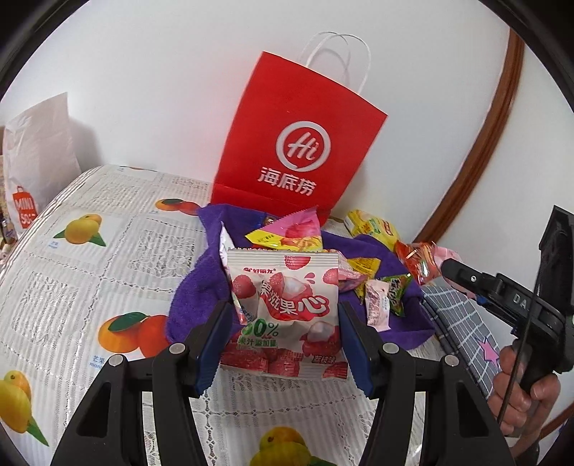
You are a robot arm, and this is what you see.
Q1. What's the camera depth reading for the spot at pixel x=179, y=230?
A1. 0.291m

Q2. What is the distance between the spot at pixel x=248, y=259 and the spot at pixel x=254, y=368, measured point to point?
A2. 0.058m

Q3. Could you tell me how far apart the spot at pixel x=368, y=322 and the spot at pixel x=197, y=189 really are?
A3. 0.383m

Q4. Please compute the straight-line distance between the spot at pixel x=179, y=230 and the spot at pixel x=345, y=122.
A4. 0.298m

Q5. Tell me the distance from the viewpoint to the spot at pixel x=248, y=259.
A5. 0.122m

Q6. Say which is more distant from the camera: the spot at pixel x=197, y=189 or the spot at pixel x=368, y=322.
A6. The spot at pixel x=197, y=189

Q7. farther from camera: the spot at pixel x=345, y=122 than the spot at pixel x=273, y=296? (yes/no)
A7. Yes

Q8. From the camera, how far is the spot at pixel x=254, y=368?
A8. 0.091m

